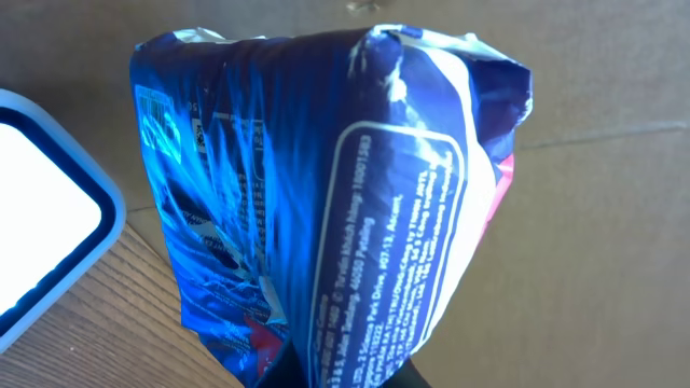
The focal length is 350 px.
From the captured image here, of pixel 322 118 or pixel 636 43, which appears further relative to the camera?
pixel 636 43

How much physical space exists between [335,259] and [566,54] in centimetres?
17.9

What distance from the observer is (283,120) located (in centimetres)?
6.8

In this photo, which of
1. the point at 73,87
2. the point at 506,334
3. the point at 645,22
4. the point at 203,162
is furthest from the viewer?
the point at 506,334

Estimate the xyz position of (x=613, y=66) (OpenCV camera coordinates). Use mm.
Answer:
(138, -64, 175)

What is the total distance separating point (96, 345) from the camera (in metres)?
0.24

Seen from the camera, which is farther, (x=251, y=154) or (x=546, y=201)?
(x=546, y=201)

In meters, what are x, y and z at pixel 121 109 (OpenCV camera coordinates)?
(-0.140, -0.053, 0.220)

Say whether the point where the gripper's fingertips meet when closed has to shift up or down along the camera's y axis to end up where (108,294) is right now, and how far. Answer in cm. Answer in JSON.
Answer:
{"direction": "down", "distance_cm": 4.0}

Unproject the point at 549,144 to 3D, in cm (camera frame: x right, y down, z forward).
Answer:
(12.4, -2.8, 20.8)

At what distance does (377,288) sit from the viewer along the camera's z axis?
62 millimetres

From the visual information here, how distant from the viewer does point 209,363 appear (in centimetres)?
33.7

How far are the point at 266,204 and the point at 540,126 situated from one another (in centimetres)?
18.7

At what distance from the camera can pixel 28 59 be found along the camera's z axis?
0.666 feet

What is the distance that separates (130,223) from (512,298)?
33.4 cm

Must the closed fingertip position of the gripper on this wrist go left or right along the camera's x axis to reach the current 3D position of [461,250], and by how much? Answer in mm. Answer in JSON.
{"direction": "right", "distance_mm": 23}

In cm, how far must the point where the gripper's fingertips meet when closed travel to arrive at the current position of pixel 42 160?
14.5

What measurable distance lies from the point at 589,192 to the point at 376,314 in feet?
0.75

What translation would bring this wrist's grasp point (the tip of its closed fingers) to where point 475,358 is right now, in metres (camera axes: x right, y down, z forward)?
(0.153, 0.154, 0.301)

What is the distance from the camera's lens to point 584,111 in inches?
7.58

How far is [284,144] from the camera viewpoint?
6.9 centimetres

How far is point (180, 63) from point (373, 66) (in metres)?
0.07

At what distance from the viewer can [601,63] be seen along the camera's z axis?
0.574 ft

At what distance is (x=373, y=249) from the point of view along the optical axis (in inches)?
2.39

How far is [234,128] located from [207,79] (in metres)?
0.02

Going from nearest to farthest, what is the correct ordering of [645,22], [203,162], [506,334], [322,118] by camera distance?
1. [322,118]
2. [203,162]
3. [645,22]
4. [506,334]

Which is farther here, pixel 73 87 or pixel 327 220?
pixel 73 87
